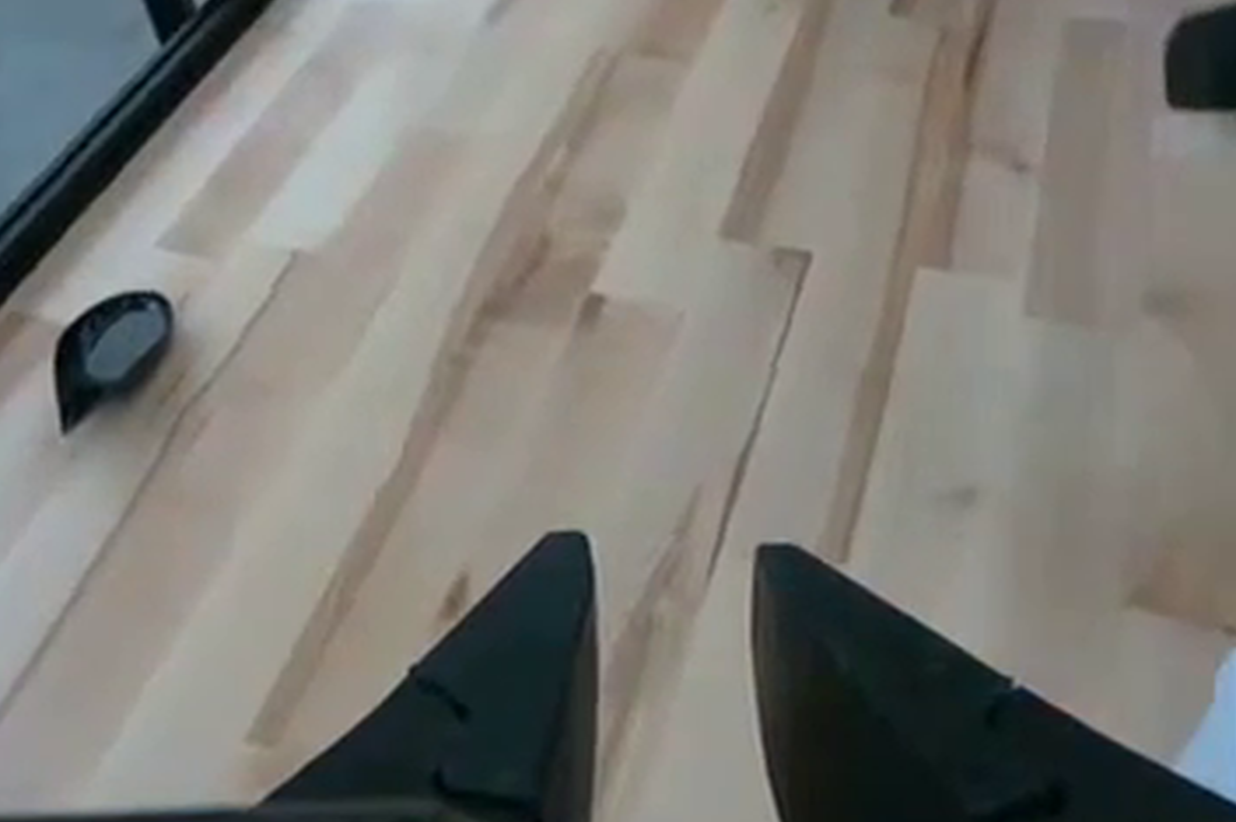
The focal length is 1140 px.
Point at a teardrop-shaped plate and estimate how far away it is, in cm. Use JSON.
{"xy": [117, 341], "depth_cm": 49.1}
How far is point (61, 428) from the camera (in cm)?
47.4
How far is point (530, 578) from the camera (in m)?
0.10
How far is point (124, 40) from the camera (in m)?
2.39
